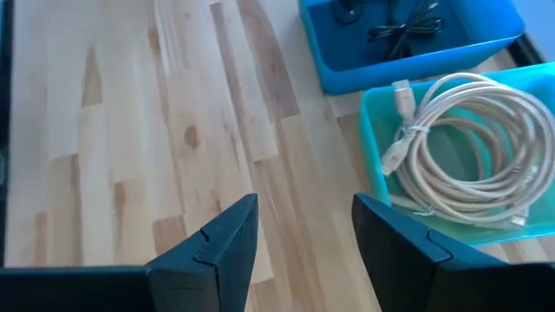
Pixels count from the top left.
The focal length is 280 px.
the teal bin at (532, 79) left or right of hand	right
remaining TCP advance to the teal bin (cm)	26.0
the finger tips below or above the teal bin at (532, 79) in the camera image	below
